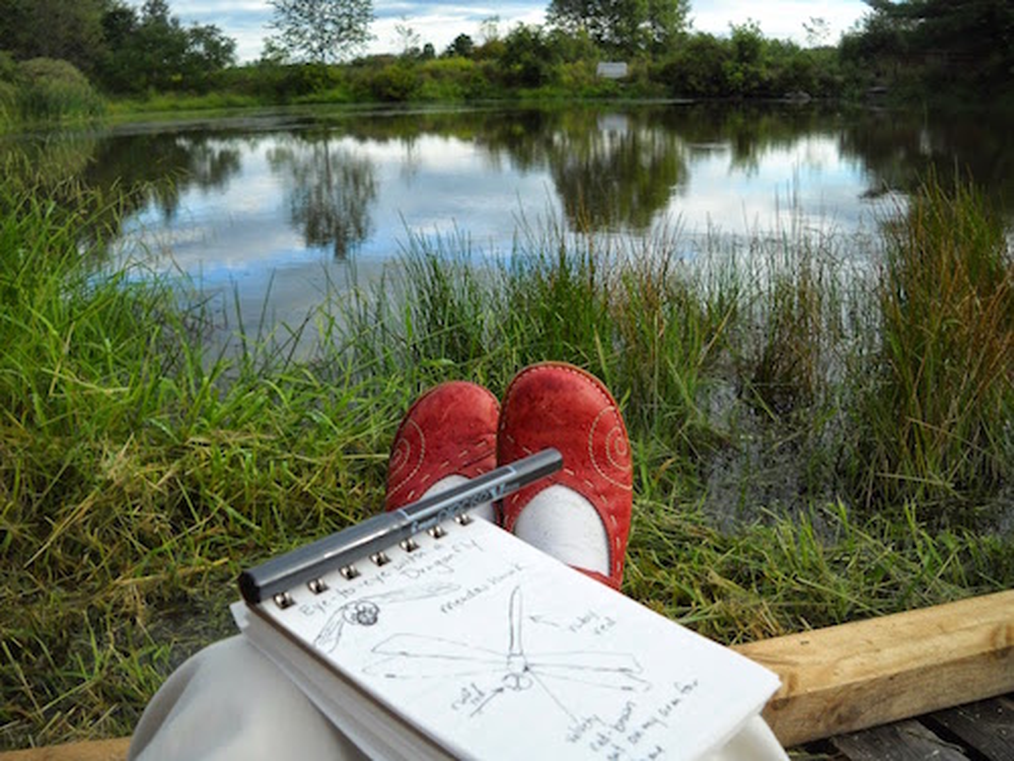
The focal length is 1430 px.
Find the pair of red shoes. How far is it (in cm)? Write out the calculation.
Position in the image: (518, 435)
Opposite edges: (400, 427), (631, 465)
Size in pixels = √((631 − 400)² + (465 − 427)²) = 234 px
True size ≈ 18.0 cm
Depth = focal length × true size / size in pixels = 1430 × 18.0 / 234 = 110.0 cm
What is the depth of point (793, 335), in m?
1.479
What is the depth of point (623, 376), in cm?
140.5
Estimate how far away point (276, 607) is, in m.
0.927
